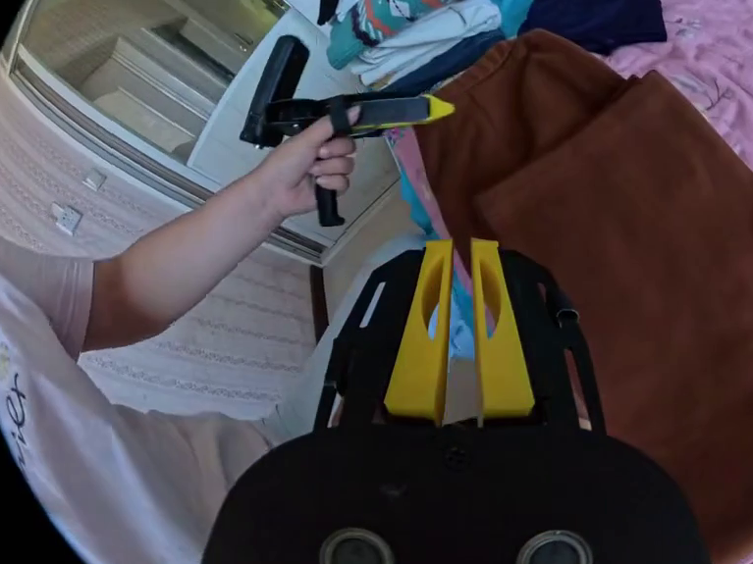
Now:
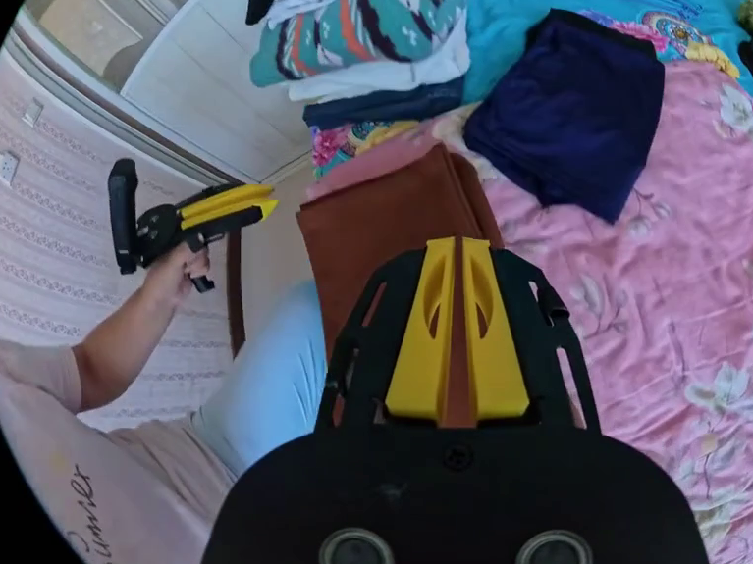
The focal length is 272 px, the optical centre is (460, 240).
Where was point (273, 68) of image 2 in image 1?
[351, 38]
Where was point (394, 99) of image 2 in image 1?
[453, 53]
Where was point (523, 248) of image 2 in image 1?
hidden
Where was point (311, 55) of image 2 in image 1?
[385, 10]
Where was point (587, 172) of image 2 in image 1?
[625, 21]
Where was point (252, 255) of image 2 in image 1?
[335, 309]
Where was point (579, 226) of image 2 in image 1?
[643, 53]
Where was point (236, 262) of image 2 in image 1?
[319, 318]
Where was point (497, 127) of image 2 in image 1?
[543, 28]
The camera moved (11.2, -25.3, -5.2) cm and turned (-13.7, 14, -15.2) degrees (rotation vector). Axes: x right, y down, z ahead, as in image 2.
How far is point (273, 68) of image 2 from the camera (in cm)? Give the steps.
Same point in image 1: (351, 38)
Lens distortion: too large to triangulate
Depth by eye ≈ 30.7 cm
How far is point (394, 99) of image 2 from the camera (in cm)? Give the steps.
Same point in image 1: (453, 53)
Lens distortion: too large to triangulate
Depth by eye ≈ 43.9 cm
